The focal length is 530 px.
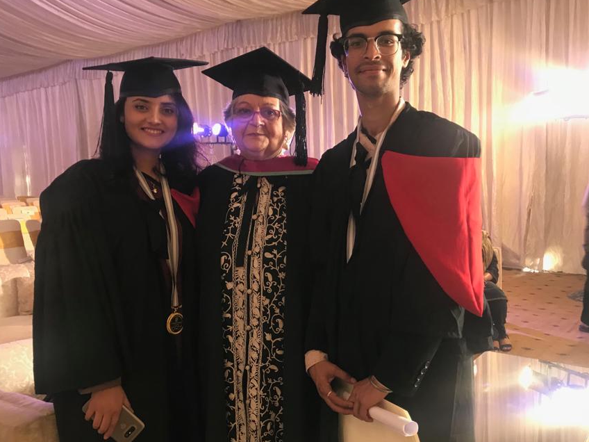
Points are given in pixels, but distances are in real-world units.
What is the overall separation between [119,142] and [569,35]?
239 inches

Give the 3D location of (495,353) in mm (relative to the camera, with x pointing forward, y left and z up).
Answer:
(2902, -1115, -734)

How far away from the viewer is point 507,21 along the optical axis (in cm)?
650

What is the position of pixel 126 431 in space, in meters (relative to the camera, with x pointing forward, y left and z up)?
(1.46, 0.46, -0.58)

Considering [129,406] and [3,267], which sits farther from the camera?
[3,267]

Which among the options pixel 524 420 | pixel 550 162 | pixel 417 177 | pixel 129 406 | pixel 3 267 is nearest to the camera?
pixel 417 177

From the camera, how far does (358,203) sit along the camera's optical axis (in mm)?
1342

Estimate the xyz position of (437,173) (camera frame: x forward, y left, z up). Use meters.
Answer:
(1.24, -0.34, 0.11)

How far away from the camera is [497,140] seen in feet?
22.0

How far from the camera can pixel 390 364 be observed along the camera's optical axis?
1239 millimetres

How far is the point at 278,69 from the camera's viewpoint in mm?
1808

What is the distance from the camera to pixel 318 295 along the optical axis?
57.1 inches

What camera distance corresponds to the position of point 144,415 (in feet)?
5.00

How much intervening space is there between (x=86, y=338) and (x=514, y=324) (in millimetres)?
3946

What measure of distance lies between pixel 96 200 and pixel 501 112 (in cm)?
620

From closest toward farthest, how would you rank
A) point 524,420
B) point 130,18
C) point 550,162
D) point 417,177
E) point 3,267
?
point 417,177 → point 524,420 → point 3,267 → point 550,162 → point 130,18

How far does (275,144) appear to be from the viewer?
1758 mm

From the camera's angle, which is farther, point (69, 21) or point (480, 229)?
point (69, 21)

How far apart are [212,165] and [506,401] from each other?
5.38ft

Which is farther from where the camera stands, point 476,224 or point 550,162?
point 550,162

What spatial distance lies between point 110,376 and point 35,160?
13783 millimetres

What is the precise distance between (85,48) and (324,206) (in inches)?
413

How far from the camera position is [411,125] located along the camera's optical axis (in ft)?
4.36
